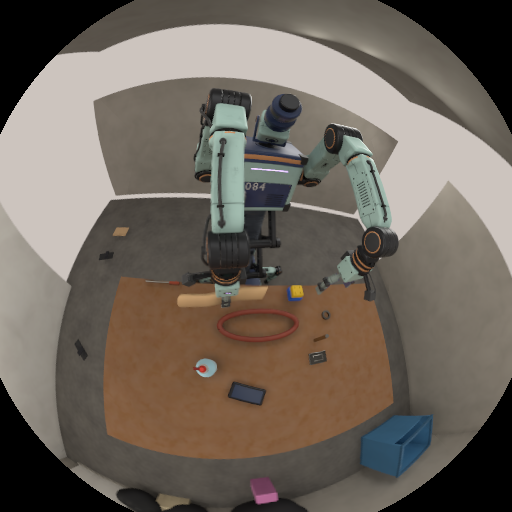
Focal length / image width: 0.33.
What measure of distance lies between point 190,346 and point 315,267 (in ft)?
5.48

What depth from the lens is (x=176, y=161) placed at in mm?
1857

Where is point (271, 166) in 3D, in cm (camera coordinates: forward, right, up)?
(56.0, 5.6, 32.4)

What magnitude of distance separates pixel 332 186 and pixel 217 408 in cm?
285.1

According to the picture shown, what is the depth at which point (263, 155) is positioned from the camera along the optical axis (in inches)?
20.34

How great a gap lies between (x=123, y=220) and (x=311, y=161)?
237.0 centimetres

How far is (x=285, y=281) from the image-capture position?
1.73 metres

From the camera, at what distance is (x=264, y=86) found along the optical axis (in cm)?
118.5

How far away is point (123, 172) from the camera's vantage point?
177.9cm

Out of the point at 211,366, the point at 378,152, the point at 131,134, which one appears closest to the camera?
the point at 211,366

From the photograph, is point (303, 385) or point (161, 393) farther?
point (303, 385)

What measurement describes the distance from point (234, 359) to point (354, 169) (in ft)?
2.34

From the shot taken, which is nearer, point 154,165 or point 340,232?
point 154,165

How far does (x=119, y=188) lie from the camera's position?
6.473 ft

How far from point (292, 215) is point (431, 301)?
7.305 ft

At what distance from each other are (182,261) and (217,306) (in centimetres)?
115.6

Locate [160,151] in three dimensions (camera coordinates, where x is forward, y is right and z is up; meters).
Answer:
(1.687, -1.241, 1.358)

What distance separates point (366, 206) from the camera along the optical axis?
0.32 m

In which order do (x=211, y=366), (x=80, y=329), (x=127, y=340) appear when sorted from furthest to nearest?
(x=80, y=329) > (x=127, y=340) > (x=211, y=366)

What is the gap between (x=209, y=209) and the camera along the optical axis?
7.098 ft

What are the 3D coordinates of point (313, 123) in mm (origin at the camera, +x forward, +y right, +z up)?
(1552, 697, 1606)

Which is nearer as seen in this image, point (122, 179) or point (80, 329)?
point (80, 329)

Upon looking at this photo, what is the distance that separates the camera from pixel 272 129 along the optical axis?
414 millimetres
